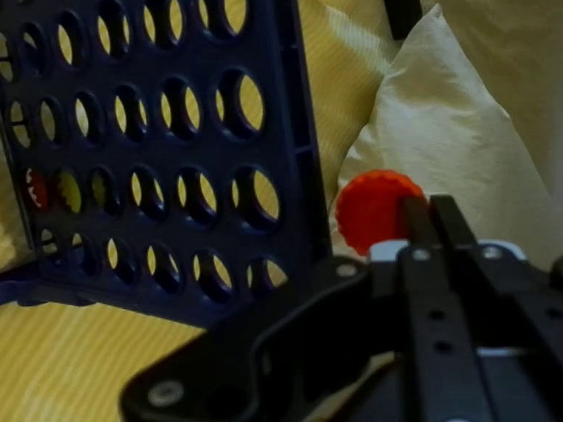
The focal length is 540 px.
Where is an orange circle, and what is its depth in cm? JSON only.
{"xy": [369, 211], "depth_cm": 17.3}
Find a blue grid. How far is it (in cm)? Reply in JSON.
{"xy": [209, 147], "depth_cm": 20.2}
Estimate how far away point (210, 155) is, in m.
0.202
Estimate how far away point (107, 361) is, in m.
0.376
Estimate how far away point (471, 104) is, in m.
0.533
